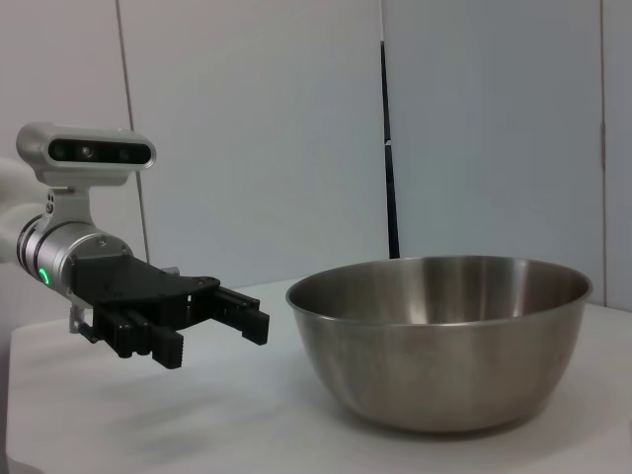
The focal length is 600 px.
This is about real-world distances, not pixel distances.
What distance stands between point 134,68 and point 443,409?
2.110 feet

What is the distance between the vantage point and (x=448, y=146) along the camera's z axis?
0.878m

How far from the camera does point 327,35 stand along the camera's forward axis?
93.4 centimetres

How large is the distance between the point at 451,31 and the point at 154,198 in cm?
47.5

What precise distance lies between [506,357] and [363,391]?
93 millimetres

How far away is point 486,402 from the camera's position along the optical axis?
37.5 centimetres

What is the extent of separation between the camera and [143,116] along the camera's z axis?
2.711 feet

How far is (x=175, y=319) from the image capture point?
0.387 metres

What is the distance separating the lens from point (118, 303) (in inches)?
14.49

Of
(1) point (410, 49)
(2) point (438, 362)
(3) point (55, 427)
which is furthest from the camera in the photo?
(1) point (410, 49)

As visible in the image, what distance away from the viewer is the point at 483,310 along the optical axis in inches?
20.65

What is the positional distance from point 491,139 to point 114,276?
0.560m

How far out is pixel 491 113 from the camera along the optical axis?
31.14 inches

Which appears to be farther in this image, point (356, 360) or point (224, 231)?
point (224, 231)

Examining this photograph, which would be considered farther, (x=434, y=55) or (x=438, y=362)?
(x=434, y=55)

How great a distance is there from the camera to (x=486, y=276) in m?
0.528

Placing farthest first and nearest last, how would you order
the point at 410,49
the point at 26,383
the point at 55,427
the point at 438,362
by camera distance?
the point at 410,49, the point at 26,383, the point at 55,427, the point at 438,362

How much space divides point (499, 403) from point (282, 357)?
257 millimetres

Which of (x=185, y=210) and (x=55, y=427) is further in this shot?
(x=185, y=210)

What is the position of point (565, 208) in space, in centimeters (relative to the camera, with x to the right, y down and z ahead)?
(28.7, -3.5, 71.3)

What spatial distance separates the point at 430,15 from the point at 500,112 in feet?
0.638

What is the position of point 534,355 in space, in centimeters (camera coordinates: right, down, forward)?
(13.0, 7.1, 36.9)

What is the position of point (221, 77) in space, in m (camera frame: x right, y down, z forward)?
(-0.146, -0.233, 0.868)
